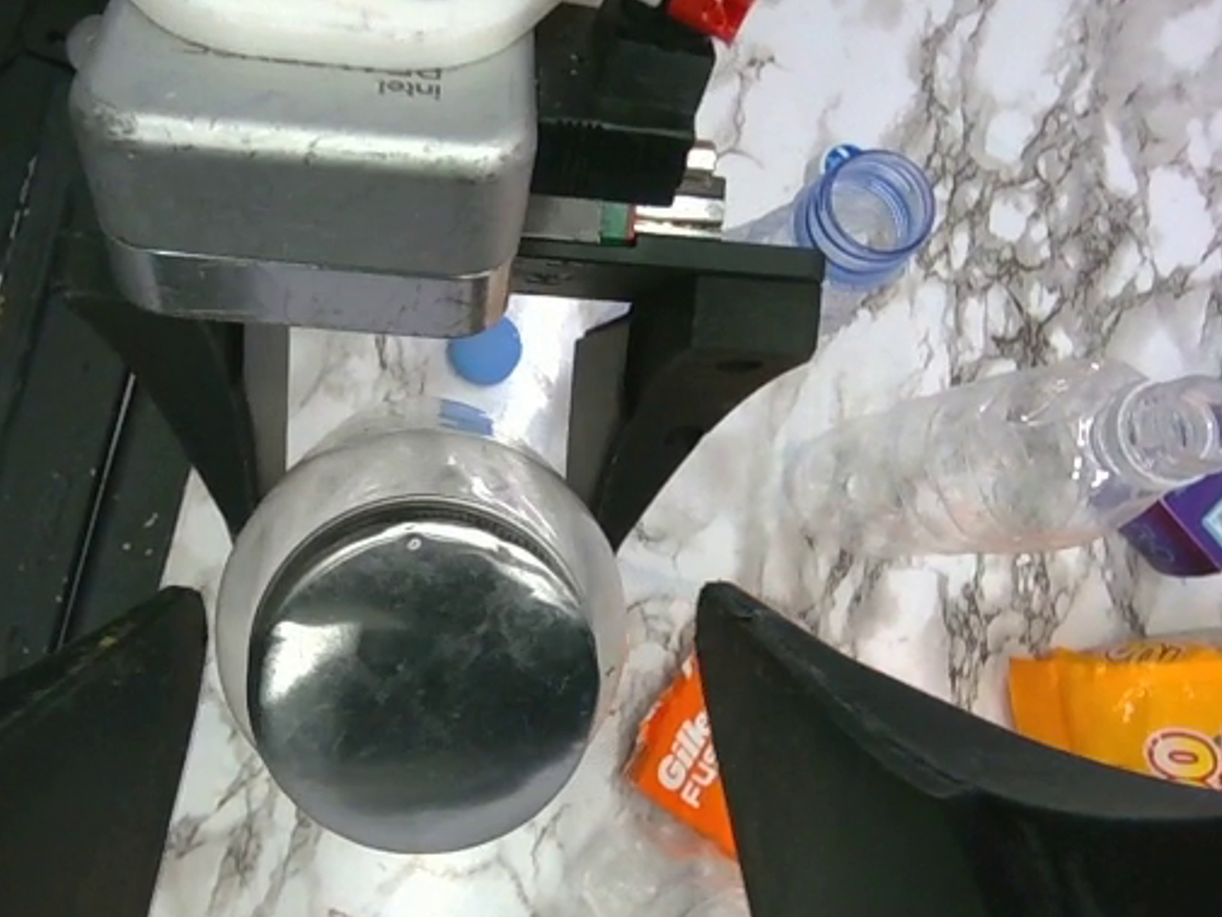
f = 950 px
- Which object lies further away from the lens, the orange snack pack located at 669,768 or the metal lid located at 422,654?
- the orange snack pack
- How far into the scene is the purple box located at 1196,528, counting from the camera, in mm?
- 438mm
- What gripper opening do I need for the metal lid located at 422,654, in mm?
- 51mm
- how far between the orange snack pack located at 669,768 and the purple box located at 1196,528
[mm]
- 273mm
